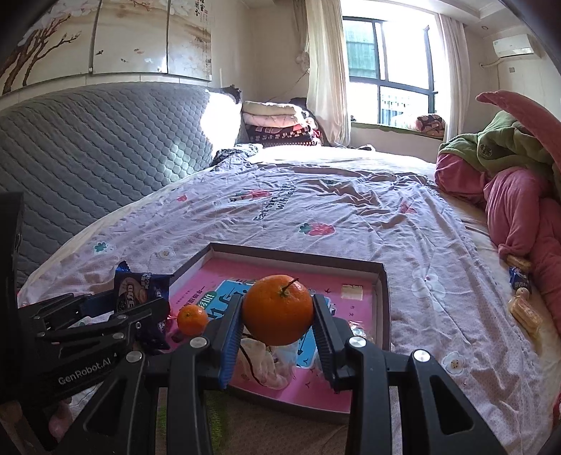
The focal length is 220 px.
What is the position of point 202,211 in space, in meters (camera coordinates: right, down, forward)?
(-0.210, -0.045, 0.573)

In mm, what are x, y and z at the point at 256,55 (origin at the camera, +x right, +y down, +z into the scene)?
(-307, -2279, 2231)

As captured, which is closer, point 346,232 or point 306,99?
point 346,232

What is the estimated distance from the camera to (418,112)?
2.619m

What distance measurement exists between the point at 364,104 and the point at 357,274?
3390mm

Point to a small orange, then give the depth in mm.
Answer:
[192,319], 225 mm

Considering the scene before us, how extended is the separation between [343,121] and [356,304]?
8.251 ft

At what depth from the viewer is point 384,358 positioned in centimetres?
6.2

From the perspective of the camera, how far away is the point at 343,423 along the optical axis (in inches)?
4.99

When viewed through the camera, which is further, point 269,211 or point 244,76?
point 244,76

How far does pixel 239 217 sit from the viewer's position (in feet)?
1.769

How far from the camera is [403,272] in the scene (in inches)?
12.55

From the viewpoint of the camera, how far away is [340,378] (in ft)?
0.197

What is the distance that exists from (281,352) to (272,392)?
4.2cm

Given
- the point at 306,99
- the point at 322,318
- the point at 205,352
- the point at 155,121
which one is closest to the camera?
the point at 205,352

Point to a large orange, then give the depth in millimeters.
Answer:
(277, 310), 96 millimeters

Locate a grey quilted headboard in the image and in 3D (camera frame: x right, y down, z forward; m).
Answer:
(102,144), at (-0.676, -0.336, 0.591)

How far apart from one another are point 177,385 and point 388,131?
296.0cm

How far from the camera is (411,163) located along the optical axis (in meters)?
1.108

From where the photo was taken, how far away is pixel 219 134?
1393 millimetres
